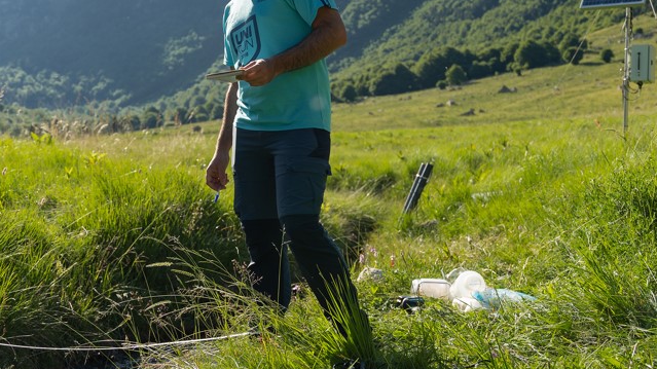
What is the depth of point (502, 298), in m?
4.42
